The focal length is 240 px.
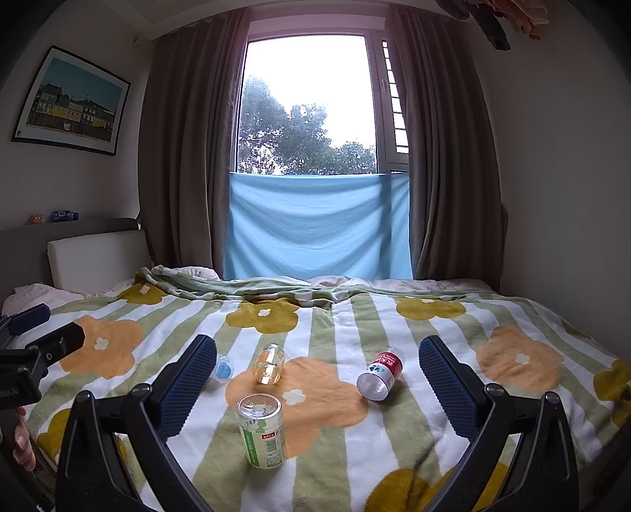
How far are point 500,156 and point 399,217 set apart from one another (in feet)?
2.242

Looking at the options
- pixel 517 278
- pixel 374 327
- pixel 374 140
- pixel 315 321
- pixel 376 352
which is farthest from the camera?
pixel 374 140

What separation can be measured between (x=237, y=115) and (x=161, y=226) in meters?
0.816

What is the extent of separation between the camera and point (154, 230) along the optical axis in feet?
3.556

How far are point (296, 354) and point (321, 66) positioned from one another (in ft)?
5.596

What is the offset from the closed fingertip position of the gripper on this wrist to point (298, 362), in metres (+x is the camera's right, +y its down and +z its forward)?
(-0.036, 0.168, 0.376)

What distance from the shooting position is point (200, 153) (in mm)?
1054

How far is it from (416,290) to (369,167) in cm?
76.7

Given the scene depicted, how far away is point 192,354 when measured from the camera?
3.53 inches

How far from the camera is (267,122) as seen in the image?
127.0 cm

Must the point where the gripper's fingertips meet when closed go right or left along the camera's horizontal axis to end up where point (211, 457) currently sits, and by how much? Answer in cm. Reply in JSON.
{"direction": "left", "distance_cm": 14.3}

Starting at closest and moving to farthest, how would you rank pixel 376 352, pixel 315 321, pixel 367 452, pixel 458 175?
pixel 367 452 < pixel 376 352 < pixel 315 321 < pixel 458 175

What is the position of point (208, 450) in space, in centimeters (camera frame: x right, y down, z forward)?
(-15.0, 25.7, 24.7)

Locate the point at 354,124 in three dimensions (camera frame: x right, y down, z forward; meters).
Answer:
(0.238, -0.870, 1.260)

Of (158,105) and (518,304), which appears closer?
(518,304)

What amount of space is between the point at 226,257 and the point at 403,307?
0.942 metres

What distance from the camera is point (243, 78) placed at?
3.950 ft

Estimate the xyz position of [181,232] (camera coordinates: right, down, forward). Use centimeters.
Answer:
(-65.1, -18.1, 105.0)

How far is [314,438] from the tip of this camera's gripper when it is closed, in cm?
26.5

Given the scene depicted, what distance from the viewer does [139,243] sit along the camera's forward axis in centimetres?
101.7

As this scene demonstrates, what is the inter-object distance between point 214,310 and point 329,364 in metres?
0.443

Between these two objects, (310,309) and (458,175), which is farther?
(458,175)

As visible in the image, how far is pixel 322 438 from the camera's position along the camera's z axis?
29.0cm

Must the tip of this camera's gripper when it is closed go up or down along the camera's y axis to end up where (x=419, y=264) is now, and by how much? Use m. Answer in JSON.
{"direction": "up", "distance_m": 0.057}

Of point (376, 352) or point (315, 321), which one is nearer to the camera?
point (376, 352)

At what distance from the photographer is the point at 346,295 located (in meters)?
0.828

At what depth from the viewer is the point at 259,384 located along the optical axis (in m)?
0.425
